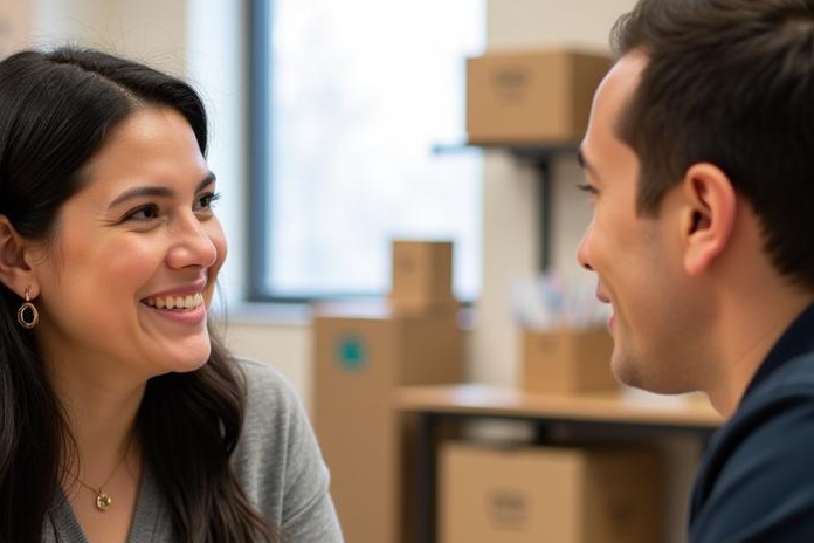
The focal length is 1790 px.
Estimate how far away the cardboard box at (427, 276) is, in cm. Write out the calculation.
Opposite edges: (421, 239), (421, 313)
Physical span ≈ 24.8 cm
Apparent span = 313 − 239 = 74 px
Depth = focal length × physical span / apparent span = 1790 × 24.8 / 74 = 599.9 cm
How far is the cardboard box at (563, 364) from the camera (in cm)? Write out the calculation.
Opposite edges: (519, 360), (611, 360)
Physical span ≈ 28.3 cm
Apparent span = 611 − 519 = 92 px
Depth = focal length × physical span / apparent span = 1790 × 28.3 / 92 = 550.6 cm
